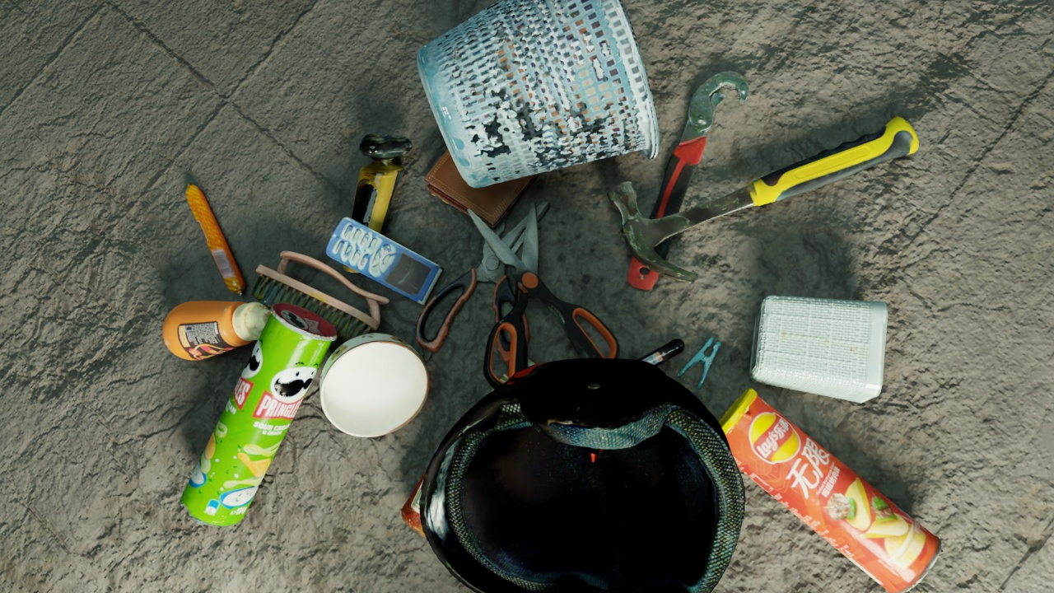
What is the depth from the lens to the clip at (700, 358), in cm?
79.0
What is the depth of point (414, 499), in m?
0.75
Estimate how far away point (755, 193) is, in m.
0.78
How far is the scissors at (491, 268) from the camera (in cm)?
84.3
